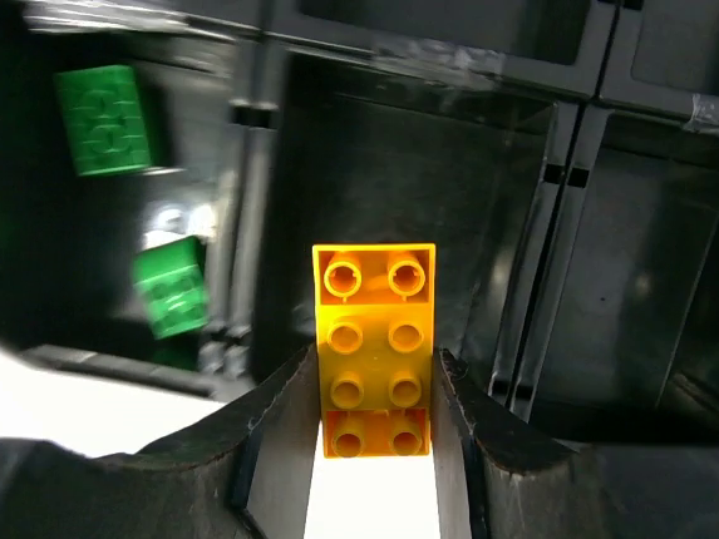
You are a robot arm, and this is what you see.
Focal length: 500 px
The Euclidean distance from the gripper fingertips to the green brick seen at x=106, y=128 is 19 cm.
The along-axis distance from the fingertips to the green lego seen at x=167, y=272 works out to 9 cm.
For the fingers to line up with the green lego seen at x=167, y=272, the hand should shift 11 cm left.
